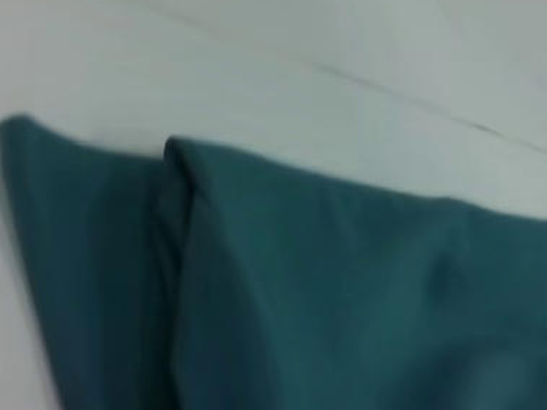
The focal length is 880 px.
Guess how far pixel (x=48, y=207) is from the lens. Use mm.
287 millimeters
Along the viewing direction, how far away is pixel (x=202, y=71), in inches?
16.2 inches
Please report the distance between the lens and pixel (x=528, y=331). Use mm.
443 millimeters
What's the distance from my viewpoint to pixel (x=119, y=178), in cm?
31.7 centimeters
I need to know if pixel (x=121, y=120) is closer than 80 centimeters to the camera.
yes
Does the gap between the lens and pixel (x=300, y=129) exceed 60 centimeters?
no
